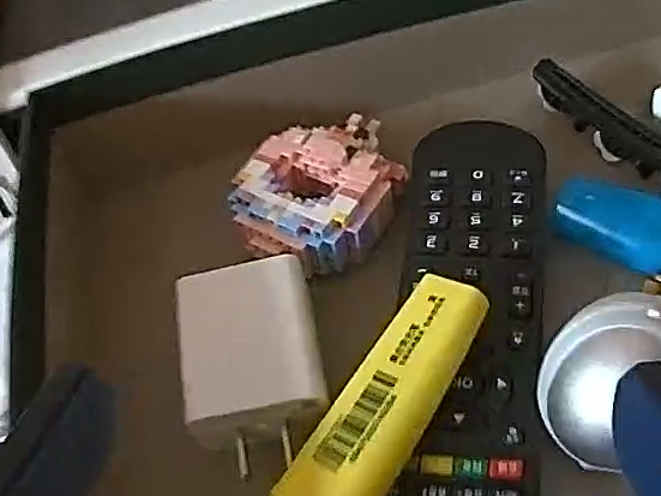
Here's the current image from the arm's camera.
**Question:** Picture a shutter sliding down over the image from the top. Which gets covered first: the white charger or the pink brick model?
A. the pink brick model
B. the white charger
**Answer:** A.

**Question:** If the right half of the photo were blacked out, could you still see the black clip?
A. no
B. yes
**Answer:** A.

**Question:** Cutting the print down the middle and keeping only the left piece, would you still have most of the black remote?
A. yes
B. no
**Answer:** B.

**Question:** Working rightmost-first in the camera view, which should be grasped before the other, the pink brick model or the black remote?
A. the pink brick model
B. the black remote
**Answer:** B.

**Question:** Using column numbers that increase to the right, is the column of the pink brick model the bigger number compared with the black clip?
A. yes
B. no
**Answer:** B.

